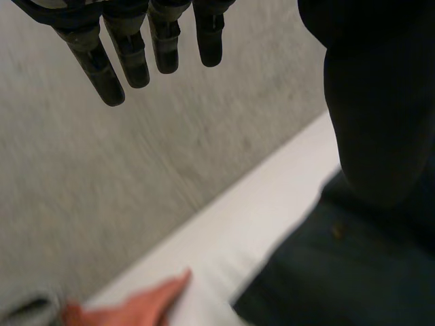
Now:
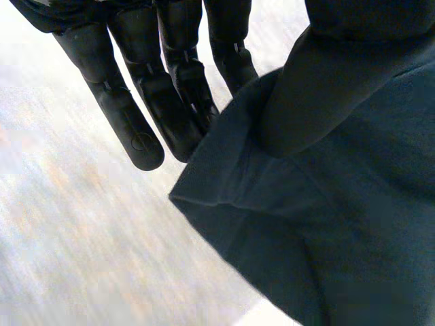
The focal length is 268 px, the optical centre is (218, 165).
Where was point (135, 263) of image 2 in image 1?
[42, 209]
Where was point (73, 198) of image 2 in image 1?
out of view
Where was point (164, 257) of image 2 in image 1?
[70, 203]
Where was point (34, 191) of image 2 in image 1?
out of view
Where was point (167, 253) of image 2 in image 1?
[73, 200]
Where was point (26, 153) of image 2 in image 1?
out of view
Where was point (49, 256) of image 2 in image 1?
out of view
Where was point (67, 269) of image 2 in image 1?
out of view
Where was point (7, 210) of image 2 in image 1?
out of view
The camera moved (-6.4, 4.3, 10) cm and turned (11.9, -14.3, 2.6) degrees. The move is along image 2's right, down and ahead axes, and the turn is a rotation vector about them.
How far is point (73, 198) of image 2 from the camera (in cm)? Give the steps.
Match in image 1: out of view, so can't triangulate
Depth: about 50.8 cm
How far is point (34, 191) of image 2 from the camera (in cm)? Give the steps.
Match in image 1: out of view, so can't triangulate
Depth: about 50.2 cm
